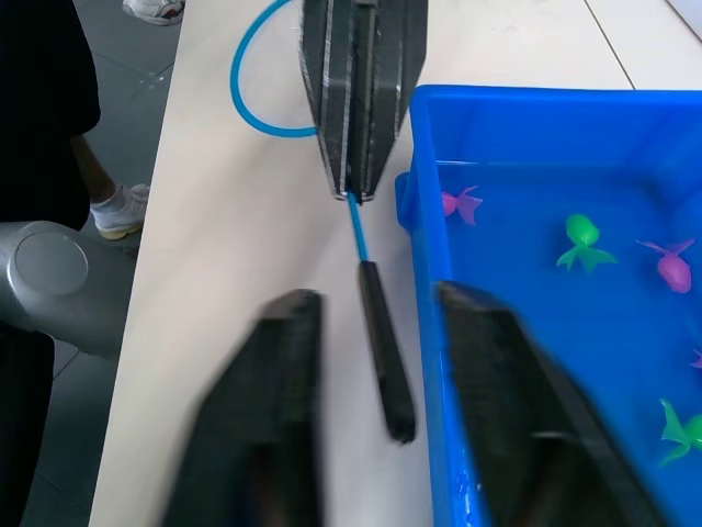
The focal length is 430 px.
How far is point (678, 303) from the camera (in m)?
0.26
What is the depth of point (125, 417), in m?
0.24
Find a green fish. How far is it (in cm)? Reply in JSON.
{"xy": [584, 233], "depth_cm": 26.6}
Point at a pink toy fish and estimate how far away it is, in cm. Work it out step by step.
Pixel: (466, 203)
Edges: (460, 193), (466, 223)
Span in pixels = sqrt((466 - 460)^2 + (223 - 193)^2) = 31 px
Actual span ≈ 2.0 cm
Depth = focal length * actual span / span in pixels = 430 * 2.0 / 31 = 27.7 cm
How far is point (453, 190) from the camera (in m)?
0.28
